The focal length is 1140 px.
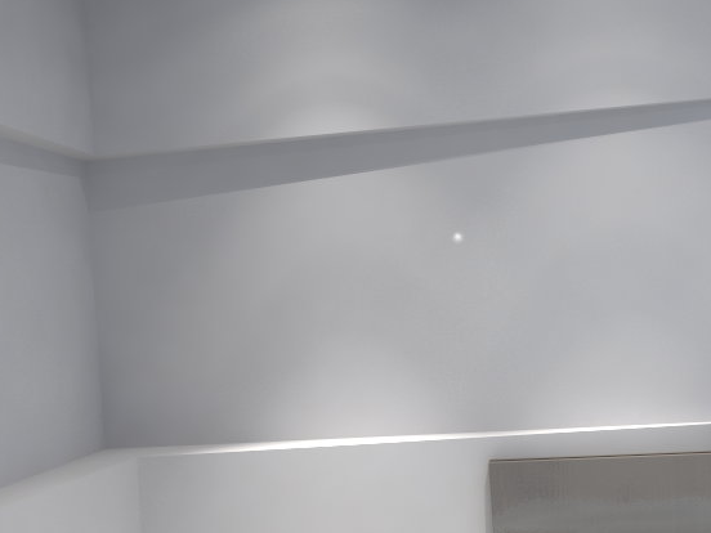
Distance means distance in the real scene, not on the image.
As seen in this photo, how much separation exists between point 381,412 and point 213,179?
1.06 metres

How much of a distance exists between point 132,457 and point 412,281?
3.87 ft

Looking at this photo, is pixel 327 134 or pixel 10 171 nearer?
pixel 10 171

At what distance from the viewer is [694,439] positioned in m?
3.91

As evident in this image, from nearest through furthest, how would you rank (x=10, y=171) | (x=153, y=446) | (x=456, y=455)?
(x=10, y=171), (x=456, y=455), (x=153, y=446)

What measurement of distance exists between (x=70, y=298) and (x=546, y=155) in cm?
177

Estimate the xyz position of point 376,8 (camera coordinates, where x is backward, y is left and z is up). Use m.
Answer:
(-4.08, -0.07, 0.91)

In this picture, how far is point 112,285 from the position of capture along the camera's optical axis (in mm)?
4297

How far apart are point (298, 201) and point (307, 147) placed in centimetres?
20

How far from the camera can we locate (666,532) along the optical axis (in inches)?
148

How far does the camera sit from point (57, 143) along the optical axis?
3.84m

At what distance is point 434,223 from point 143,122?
1.13m

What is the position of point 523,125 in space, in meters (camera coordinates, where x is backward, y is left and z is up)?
(-4.08, -0.59, 0.50)

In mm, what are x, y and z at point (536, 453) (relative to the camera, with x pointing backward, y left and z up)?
(-3931, -619, -643)

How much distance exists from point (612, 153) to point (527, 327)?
67 cm

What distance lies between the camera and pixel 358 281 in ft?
13.6

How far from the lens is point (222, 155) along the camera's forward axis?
4.24m

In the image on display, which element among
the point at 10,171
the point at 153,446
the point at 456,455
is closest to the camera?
the point at 10,171

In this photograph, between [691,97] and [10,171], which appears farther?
[691,97]

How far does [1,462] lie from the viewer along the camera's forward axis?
11.3 ft

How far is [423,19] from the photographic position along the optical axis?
13.3ft

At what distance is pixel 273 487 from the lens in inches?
156

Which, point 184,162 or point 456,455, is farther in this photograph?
point 184,162
